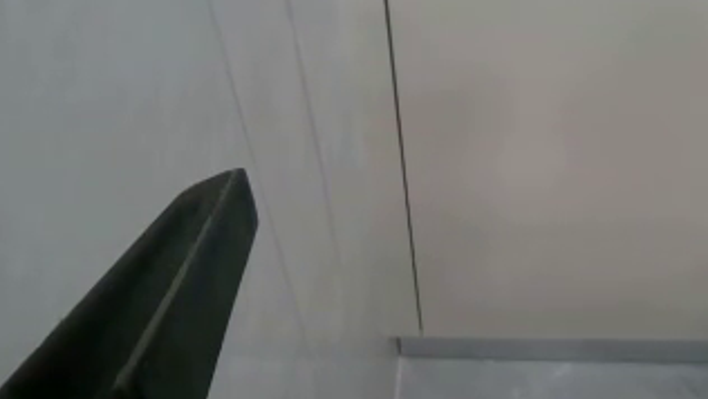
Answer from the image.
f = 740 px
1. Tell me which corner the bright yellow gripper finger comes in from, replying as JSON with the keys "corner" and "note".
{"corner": "lower left", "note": "The gripper finger is dark, nearly black, not bright yellow."}
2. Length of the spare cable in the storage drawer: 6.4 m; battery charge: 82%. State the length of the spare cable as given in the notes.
6.4 m
3. How far off is pixel (314, 305) from pixel (572, 84) (centimetres)? No need to be exact. Tell me briefly.
Around 25 centimeters, point to point.
4. Answer this for the image: pixel (276, 328) closer to the camera than pixel (601, 393)? Write 1 for yes and 0 for no.
1
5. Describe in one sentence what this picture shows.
A dark, tapered gripper finger reaches in from the lower left in front of smooth, pale panels, with a thin dark seam between them and a grey strip at the lower right.
6. What's the depth of the pale door panel at (657, 77) in this frame (centimetres)? No need to be exact. Tell me briefly.
The pale door panel at (657, 77) sits about 50 centimeters away.
